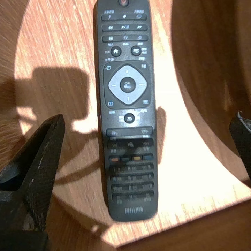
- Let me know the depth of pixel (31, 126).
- about 207 mm
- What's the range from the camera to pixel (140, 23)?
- about 186 mm
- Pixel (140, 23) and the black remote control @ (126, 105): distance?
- about 69 mm
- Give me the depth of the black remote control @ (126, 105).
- about 190 mm
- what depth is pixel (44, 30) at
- about 204 mm
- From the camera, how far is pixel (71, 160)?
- about 215 mm
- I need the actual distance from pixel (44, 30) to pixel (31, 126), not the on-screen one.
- about 89 mm
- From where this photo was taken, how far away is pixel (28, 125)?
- about 206 mm
